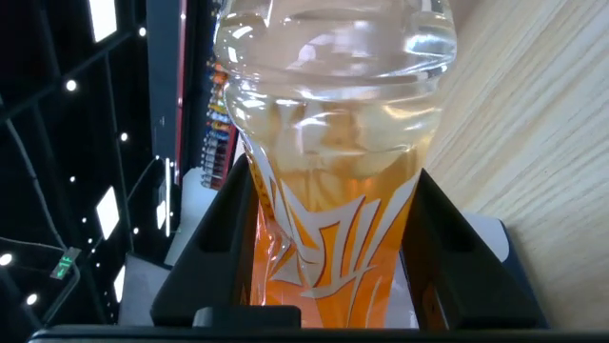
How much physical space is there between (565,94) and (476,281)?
0.159m

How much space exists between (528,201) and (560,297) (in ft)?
0.171

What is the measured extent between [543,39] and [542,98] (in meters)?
0.041

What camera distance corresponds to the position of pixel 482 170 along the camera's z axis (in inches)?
8.71

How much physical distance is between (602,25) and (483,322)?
0.608 ft

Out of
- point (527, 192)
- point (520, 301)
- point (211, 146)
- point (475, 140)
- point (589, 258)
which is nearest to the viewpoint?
point (520, 301)

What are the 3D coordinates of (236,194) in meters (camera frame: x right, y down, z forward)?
(-0.020, 0.007, 0.098)

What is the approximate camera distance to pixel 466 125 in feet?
0.820

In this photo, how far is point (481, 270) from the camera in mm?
75

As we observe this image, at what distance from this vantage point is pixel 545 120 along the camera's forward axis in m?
0.179

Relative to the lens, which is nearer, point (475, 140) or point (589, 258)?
point (589, 258)

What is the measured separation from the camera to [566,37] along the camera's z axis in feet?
0.583

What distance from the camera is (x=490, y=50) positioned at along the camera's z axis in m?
0.241

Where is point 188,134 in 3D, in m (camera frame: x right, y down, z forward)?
(-0.717, -0.248, 1.987)

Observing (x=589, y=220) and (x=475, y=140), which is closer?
(x=589, y=220)

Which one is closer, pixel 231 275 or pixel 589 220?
pixel 231 275

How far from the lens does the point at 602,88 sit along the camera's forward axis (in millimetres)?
152

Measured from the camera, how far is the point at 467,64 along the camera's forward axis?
0.875 feet

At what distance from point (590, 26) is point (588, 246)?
0.384ft

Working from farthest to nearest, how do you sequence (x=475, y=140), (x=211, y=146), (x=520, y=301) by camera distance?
(x=211, y=146) > (x=475, y=140) > (x=520, y=301)

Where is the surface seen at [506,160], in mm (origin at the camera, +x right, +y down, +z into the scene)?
(133, -9, 201)

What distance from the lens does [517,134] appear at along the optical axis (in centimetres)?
19.7

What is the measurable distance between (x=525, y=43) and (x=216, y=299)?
24.7 cm
